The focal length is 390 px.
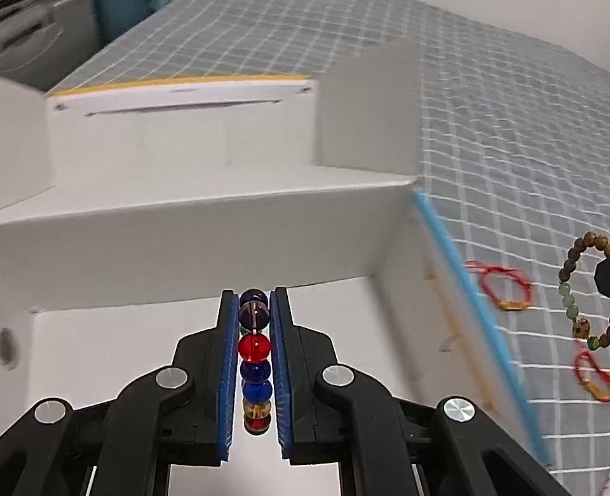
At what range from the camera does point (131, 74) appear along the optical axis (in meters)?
0.621

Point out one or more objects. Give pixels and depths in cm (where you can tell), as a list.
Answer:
- open white cardboard box [192, 239]: 27.4 cm
- multicoloured glass-bead bracelet [255, 347]

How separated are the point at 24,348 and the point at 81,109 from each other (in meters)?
0.292

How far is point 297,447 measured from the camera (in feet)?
0.221

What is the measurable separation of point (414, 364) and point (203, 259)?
0.657 feet

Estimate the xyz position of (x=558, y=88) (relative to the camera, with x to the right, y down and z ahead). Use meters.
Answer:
(0.695, -0.394, 0.820)

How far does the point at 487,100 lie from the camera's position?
0.728 m

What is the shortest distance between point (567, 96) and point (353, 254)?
0.900m

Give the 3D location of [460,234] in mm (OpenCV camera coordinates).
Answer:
(188, -12, 446)

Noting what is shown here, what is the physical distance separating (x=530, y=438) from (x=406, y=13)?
1048 millimetres

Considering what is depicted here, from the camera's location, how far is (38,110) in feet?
1.141

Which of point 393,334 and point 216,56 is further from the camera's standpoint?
point 216,56

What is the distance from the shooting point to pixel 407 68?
0.290m

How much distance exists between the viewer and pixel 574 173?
609 millimetres

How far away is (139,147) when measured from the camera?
1.410 ft

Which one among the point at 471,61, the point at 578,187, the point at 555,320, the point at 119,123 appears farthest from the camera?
the point at 471,61

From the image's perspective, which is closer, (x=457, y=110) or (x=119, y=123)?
(x=119, y=123)

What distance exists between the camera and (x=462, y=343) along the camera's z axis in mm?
254
